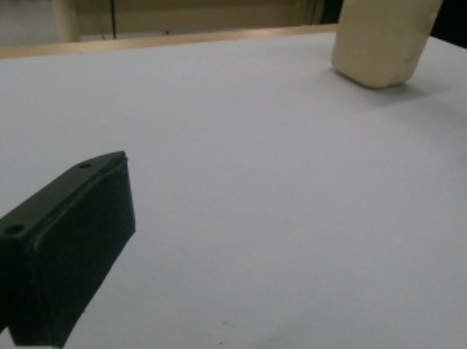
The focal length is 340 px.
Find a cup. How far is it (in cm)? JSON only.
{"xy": [392, 5], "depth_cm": 33.6}
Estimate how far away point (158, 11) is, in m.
1.503
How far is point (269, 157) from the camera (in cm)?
25.9
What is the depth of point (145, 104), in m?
0.300
